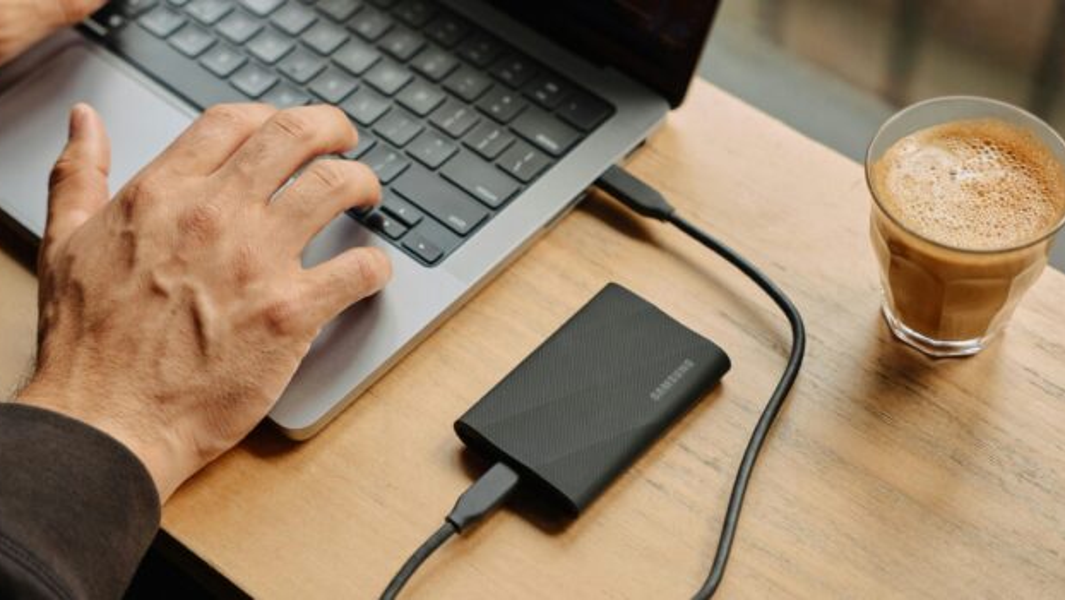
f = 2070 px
> gripper aperture needed for the black external hard drive @ (593, 396)?
a. 2 inches
b. 4 inches
a
> longest dimension the drinking glass @ (956, 275)
a. 4 inches
b. 6 inches
c. 11 inches
d. 2 inches
a
> how long is the black external hard drive @ (593, 396)
a. 3 inches
b. 10 inches
c. 6 inches
a
> Along whichever side is longest, how long is the glass of coffee @ (963, 216)?
a. 4 inches
b. 6 inches
a
